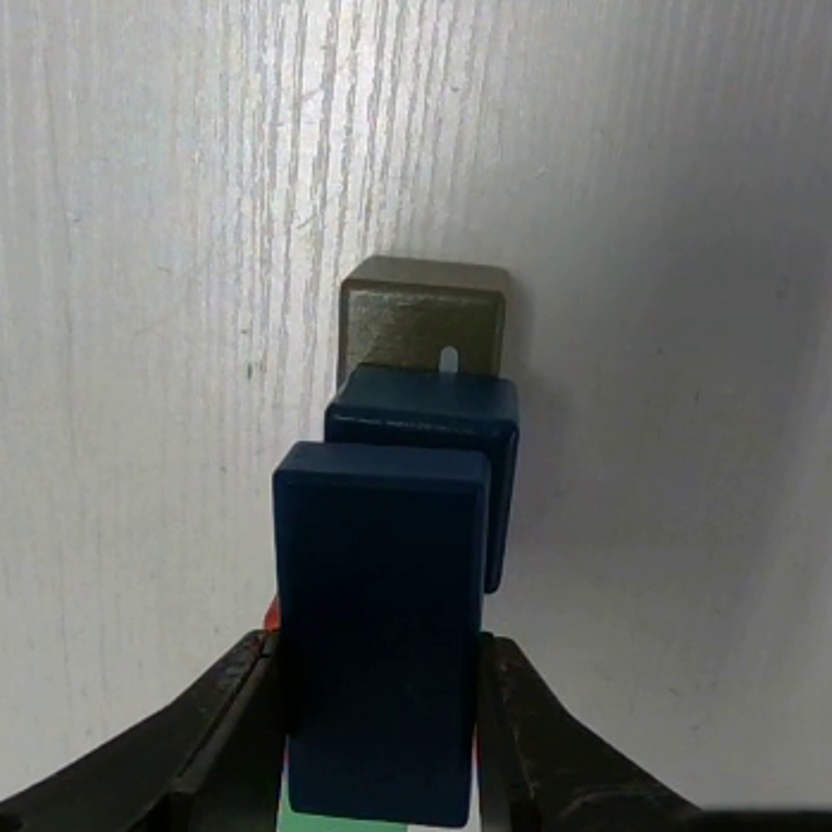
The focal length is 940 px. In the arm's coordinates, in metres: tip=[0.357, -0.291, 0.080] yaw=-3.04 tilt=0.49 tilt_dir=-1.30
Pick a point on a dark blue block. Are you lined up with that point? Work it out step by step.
Dark blue block: at (377, 525)
Where the gripper would land: (382, 657)
Offset right in the picture ≈ 0.001 m
Offset up in the picture ≈ 0.026 m
Picture right, in the arm's axes = (cos(yaw), sin(yaw)) = (cos(-3.04), sin(-3.04)) = (-0.995, -0.101)
Picture up, in the arm's axes = (-sin(yaw), cos(yaw)) = (0.101, -0.995)
Move = offset right × picture right + offset up × picture up = 0.001 × (-0.995, -0.101) + 0.026 × (0.101, -0.995) = (0.002, -0.026) m
Target = tip + move = (0.357, -0.291) + (0.002, -0.026) = (0.359, -0.317) m
Length of the move = √(0.002² + (-0.026)²) = 0.026 m
Lined up (within 0.02 m)? 0.026 ≥ 0.02, so no
